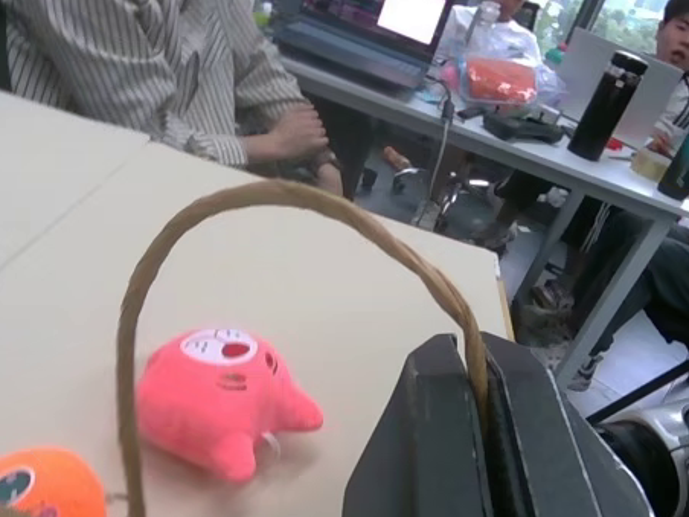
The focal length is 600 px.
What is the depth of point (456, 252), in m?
0.73
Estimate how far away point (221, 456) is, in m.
0.33
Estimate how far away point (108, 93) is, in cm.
102.0
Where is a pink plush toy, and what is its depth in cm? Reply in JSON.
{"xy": [218, 389], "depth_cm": 34.2}
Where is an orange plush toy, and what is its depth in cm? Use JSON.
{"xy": [46, 484], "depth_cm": 27.6}
